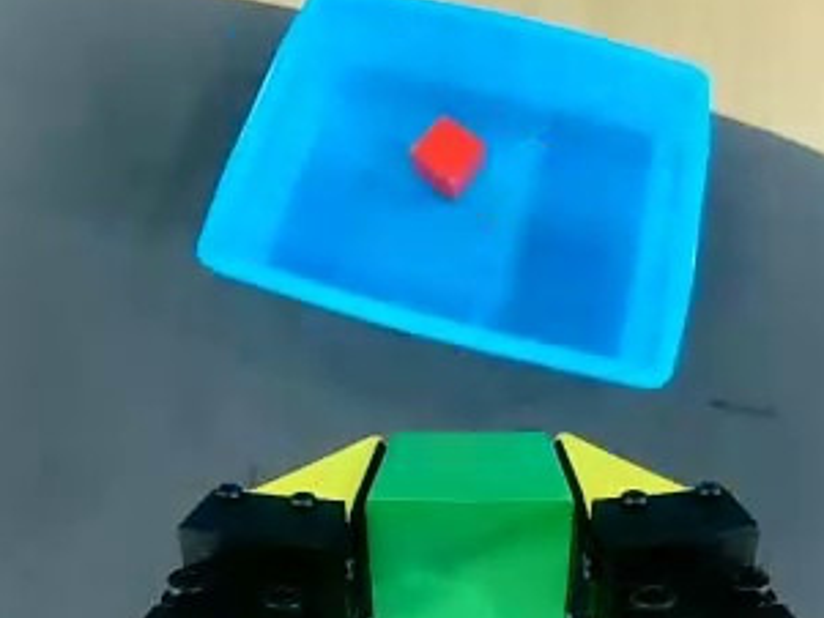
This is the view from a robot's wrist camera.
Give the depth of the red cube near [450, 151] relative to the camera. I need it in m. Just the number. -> 0.308
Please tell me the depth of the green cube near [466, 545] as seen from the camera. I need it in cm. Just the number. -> 8.7
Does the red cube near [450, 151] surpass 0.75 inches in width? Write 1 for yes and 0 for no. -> 1
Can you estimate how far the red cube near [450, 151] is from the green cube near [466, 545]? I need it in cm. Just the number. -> 24.2
